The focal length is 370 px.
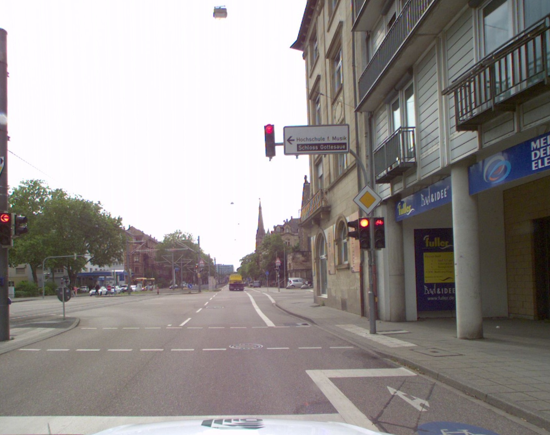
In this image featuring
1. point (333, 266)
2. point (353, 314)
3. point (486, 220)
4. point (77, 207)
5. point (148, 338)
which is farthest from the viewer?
point (77, 207)

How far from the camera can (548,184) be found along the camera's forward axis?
1182 cm

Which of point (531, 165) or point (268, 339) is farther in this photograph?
point (268, 339)

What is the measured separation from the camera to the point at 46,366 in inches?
229

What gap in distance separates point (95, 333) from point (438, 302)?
35.6 feet

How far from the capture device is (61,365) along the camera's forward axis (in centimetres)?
590

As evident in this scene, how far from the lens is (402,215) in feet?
40.5

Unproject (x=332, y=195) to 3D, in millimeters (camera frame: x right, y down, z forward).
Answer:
(2477, -906, 18124)

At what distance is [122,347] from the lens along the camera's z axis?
7.78 m

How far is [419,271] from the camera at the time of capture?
1285 cm

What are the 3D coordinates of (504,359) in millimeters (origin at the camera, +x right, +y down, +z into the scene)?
(3719, 2332, 6431)

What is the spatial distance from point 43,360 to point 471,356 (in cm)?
774

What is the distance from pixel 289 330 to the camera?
10995 mm

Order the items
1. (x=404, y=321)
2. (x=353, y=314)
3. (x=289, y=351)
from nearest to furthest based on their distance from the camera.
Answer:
(x=289, y=351)
(x=404, y=321)
(x=353, y=314)

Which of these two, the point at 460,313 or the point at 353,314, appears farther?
the point at 353,314

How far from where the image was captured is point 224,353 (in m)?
7.35

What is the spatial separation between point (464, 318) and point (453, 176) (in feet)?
10.4

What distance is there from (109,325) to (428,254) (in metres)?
11.1

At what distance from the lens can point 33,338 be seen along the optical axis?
8686 millimetres

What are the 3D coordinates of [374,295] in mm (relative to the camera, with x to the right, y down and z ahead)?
(3259, 2652, 12922)

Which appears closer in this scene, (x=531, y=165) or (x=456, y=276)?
(x=531, y=165)

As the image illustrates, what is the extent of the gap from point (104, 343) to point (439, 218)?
10948mm

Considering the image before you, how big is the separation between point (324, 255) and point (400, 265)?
798 centimetres
